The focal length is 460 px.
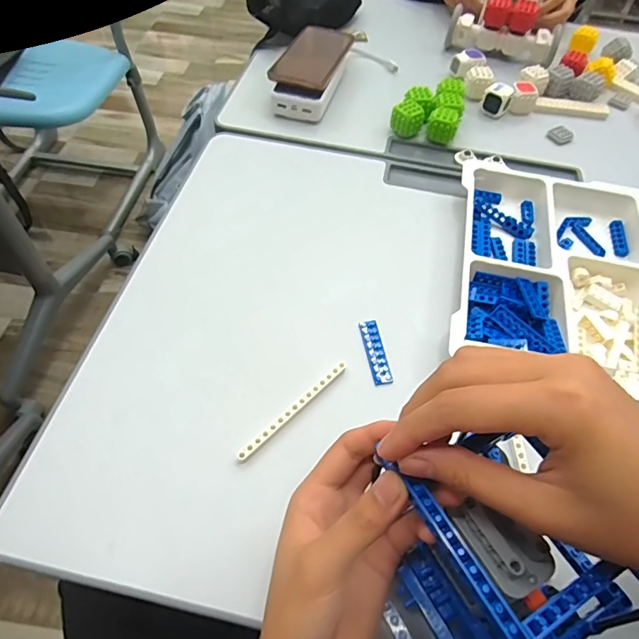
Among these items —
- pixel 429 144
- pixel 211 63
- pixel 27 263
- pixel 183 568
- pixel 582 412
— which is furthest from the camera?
pixel 211 63

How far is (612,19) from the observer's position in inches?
79.45

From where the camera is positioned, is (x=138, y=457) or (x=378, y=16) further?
(x=378, y=16)

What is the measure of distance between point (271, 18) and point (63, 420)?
0.627m

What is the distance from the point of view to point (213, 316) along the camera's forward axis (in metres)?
0.462

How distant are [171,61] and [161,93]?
0.551ft

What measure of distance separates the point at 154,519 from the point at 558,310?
388mm

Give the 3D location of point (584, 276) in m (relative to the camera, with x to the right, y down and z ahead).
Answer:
(0.262, -0.042, 0.454)

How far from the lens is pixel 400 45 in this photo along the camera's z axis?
72.8 cm

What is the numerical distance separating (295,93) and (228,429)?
0.422 meters

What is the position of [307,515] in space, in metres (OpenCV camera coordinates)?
(-0.006, 0.108, 0.253)

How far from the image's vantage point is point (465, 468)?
0.198 metres

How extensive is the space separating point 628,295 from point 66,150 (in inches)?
63.65

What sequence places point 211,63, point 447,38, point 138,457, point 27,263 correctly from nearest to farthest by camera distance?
1. point 138,457
2. point 447,38
3. point 27,263
4. point 211,63

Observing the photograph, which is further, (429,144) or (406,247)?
(429,144)

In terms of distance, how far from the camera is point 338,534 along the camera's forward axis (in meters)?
0.221

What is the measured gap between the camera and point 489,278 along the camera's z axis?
17.71 inches

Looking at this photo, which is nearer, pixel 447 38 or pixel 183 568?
pixel 183 568

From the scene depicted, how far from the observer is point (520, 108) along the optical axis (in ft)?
2.086

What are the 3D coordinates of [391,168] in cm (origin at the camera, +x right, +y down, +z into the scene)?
(8.8, -18.5, 56.1)

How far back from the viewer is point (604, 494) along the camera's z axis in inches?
6.48

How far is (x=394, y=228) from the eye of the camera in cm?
51.6

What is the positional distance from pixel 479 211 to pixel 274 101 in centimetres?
29.0
